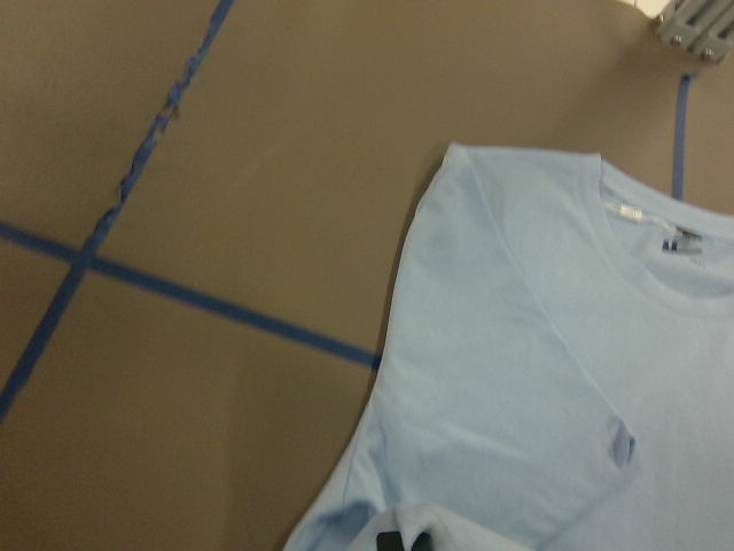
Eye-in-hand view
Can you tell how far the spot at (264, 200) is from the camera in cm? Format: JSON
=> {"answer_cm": 36.9}
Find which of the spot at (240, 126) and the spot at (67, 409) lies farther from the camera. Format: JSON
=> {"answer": "spot at (240, 126)"}
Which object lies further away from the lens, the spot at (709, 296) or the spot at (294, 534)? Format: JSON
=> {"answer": "spot at (709, 296)"}
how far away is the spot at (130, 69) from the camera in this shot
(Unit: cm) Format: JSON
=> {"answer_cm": 38.9}
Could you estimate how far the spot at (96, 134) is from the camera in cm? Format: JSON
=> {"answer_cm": 36.4}
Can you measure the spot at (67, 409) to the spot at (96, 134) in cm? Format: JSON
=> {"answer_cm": 18.5}
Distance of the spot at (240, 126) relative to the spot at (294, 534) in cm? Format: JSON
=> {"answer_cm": 27.3}
